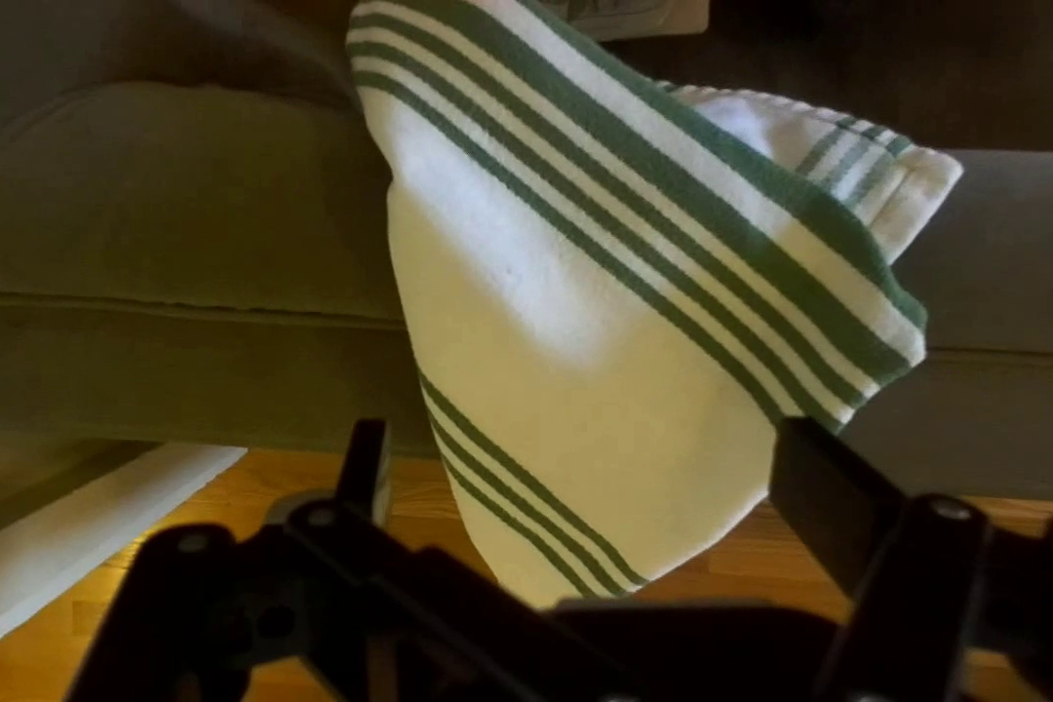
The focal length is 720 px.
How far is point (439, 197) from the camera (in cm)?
26.9
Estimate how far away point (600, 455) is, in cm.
29.2
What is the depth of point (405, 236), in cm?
27.5
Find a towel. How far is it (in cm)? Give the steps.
Pixel: (652, 230)
Edge pixels: (405, 316), (940, 203)
Size in pixels = sqrt((940 - 405)**2 + (316 - 203)**2) = 547 px
Physical size ~ 22.0 cm
Depth = focal length * physical size / size in pixels = 720 * 22.0 / 547 = 29.0 cm
